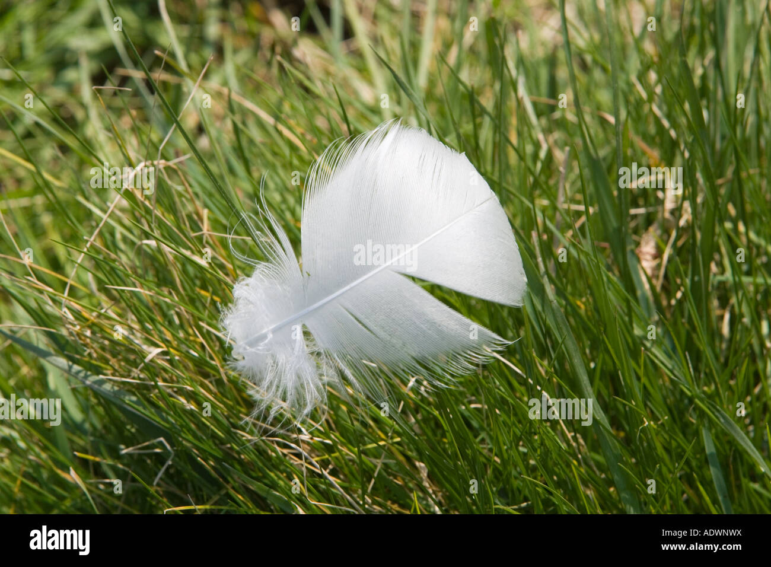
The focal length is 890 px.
Please tell me the depth of the white feather at (375, 289) as seen from the camera. In inches, please. Tell me briefly.
9.1 inches from the camera.
How far away does the spot at pixel (392, 480) sit from the point where this was shot in inches? Tell me briefly.
9.9 inches from the camera.
Does the spot at pixel (445, 204) lie beyond 4 inches of the camera? True or false?
true
How far into the scene is the spot at pixel (435, 343), counting from the camera in inches? Tell me briefly.
About 9.2 inches from the camera.
